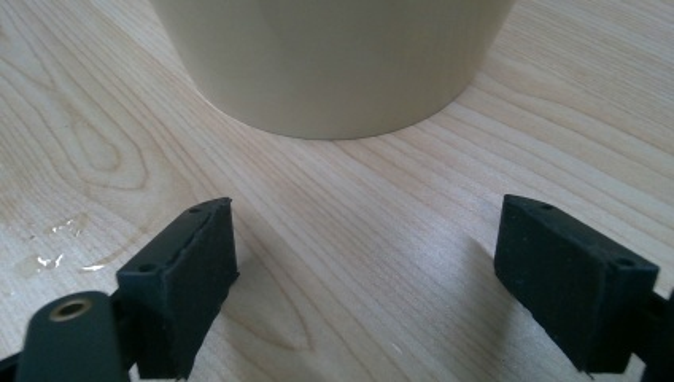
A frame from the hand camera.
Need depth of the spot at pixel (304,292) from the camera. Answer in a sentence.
It's roughly 3.9 in from the lens.

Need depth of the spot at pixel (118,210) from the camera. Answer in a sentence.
It's roughly 4.4 in from the lens.

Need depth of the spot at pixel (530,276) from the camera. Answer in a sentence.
It's roughly 3.0 in from the lens.

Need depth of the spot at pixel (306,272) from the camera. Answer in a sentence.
It's roughly 4.0 in from the lens.

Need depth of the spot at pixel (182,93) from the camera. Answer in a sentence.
It's roughly 5.4 in from the lens.

